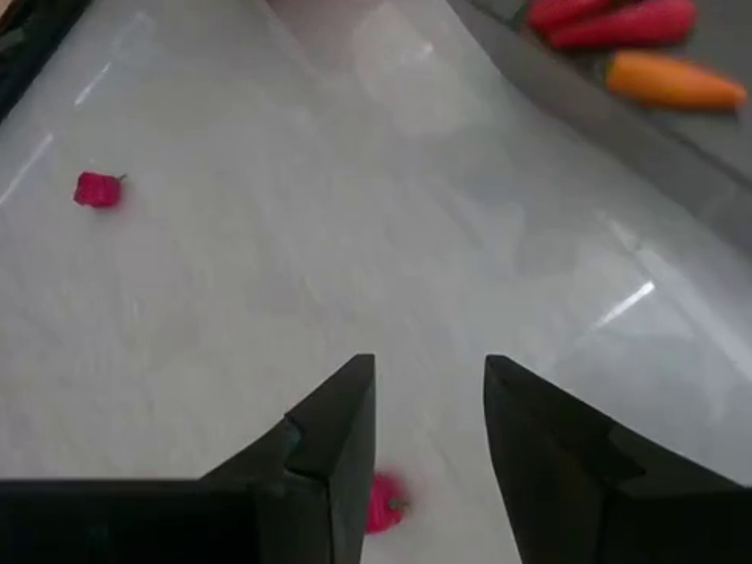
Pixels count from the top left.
Tell me how much farther the gripper must advance to line up with the slim orange pepper at 657,79.
[1] 5.0 inches [2] 2.8 inches [3] 1.6 inches
Answer: [1] 5.0 inches
From the jaws, how far left or right is the slim orange pepper at 657,79?
[1] left 3.9 inches [2] right 3.9 inches
Answer: [2] right 3.9 inches
where's the red pepper at 654,30 from the tool tip, lateral vertical and depth
[1] right 4.0 inches, up 3.2 inches and forward 5.5 inches [2] right 4.0 inches, down 3.2 inches and forward 5.5 inches [3] left 4.0 inches, up 3.2 inches and forward 5.5 inches [4] left 4.0 inches, down 3.2 inches and forward 5.5 inches
Answer: [1] right 4.0 inches, up 3.2 inches and forward 5.5 inches
Which direction, up or down in its own view, must the hand go to point right at the slim orange pepper at 657,79?
[1] up [2] down
Answer: [1] up
